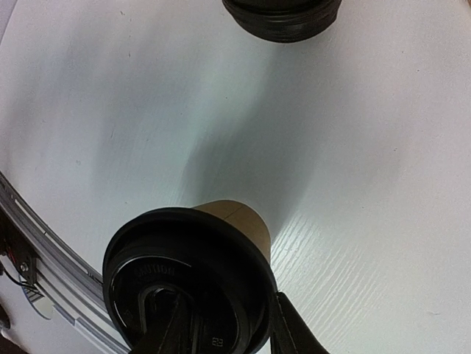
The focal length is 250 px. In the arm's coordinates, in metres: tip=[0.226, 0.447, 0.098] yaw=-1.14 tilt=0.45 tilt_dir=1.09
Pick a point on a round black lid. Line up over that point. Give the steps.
Round black lid: pixel (170, 258)
Where the gripper would land: (228, 306)
Offset right in the picture ≈ -0.020 m
Offset up in the picture ≈ 0.023 m
Picture right, in the arm's axes = (cos(yaw), sin(yaw)) = (cos(-1.14), sin(-1.14)) = (0.418, -0.909)
Picture up, in the arm's axes = (-sin(yaw), cos(yaw)) = (0.909, 0.418)
Move = offset right · picture right + offset up · picture up = -0.020 · (0.418, -0.909) + 0.023 · (0.909, 0.418) = (0.013, 0.028) m
New position = tip + move = (0.226, 0.447) + (0.013, 0.028) = (0.239, 0.475) m
Length of the move = √(0.013² + 0.028²) = 0.031 m
Already lined up (within 0.02 m)? 0.031 ≥ 0.02, so no
